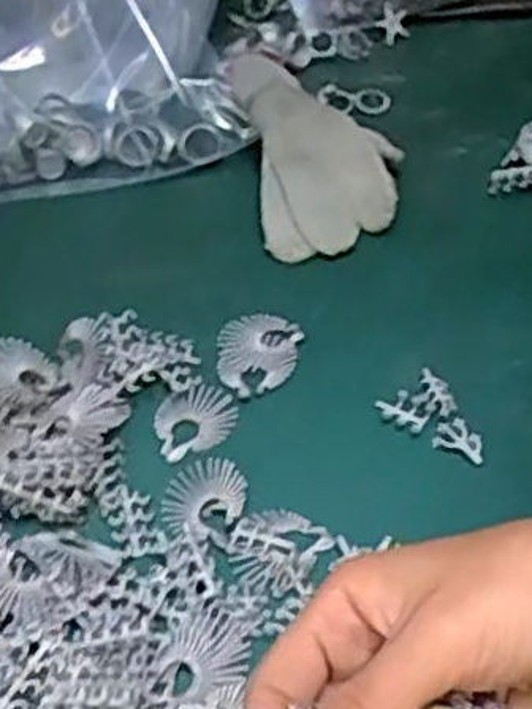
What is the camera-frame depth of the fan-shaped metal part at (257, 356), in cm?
53.3
